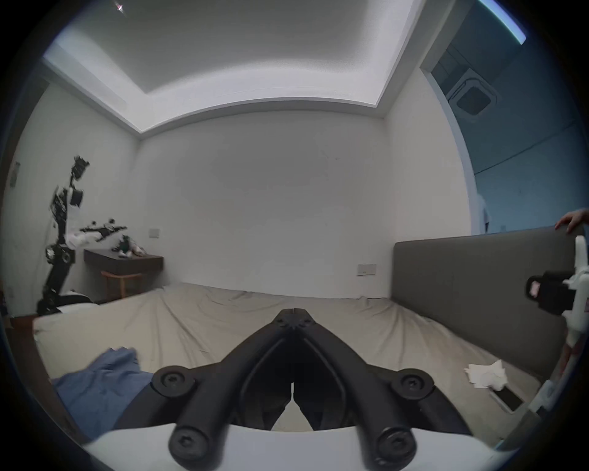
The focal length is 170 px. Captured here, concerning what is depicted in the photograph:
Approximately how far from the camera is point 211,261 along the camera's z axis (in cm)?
150.9

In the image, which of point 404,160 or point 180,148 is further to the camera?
point 180,148

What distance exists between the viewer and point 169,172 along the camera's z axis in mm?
1601

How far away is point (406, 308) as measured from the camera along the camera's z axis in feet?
3.546

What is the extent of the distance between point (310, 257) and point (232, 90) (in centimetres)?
197.7

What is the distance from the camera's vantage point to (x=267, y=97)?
4.801 feet

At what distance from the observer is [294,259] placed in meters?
1.480

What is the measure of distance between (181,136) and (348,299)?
258.9 centimetres

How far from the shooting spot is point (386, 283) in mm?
1433

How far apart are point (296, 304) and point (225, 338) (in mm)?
680

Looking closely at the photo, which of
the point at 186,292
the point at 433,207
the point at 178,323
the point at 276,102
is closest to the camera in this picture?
the point at 178,323

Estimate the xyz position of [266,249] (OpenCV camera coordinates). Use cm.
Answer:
(-24.2, 11.7, 149.5)

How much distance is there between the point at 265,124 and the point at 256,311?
1.750m

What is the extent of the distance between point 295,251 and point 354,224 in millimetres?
572

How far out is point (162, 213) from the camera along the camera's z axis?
156.9 centimetres

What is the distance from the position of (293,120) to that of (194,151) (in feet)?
3.744

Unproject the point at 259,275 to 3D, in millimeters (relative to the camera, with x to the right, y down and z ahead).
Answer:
(-312, 345, 1484)

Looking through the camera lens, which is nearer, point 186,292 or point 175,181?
point 186,292

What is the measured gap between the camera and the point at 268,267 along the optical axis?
148.5cm

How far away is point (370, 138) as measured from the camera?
5.008 feet

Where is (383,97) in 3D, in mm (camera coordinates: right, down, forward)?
(875, -1381, 1215)

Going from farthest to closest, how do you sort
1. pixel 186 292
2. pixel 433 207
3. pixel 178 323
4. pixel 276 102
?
pixel 276 102, pixel 186 292, pixel 433 207, pixel 178 323
